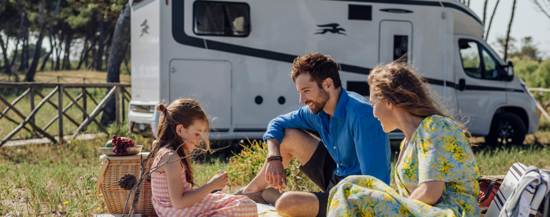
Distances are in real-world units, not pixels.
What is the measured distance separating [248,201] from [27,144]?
209 inches

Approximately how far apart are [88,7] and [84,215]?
981 cm

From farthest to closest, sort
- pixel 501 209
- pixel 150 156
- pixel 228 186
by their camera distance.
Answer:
pixel 228 186 → pixel 150 156 → pixel 501 209

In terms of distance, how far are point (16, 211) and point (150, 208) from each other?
0.99 meters

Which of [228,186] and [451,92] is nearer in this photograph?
[228,186]

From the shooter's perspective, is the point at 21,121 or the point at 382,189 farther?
the point at 21,121

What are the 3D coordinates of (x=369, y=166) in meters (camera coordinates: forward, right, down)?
(2.25, 0.54, 0.33)

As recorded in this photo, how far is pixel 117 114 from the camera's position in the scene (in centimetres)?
737

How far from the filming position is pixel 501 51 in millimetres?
26000

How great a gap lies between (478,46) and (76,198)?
5871 mm

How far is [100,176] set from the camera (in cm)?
266

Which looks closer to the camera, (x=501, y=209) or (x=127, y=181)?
(x=501, y=209)

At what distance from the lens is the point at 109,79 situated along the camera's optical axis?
9.52m

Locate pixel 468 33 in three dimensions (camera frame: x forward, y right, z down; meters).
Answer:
(6.21, 3.02, -1.17)

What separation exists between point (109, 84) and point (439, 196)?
7.18 metres

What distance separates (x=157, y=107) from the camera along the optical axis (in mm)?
2340

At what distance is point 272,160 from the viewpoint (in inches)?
104

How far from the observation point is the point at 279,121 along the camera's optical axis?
119 inches

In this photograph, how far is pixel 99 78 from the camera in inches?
927

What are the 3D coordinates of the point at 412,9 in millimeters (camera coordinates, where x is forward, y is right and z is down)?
(5617, 1941, -1401)

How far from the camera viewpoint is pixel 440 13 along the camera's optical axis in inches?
224

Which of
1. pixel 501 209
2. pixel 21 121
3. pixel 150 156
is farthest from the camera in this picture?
pixel 21 121

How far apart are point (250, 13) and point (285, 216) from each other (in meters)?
3.44
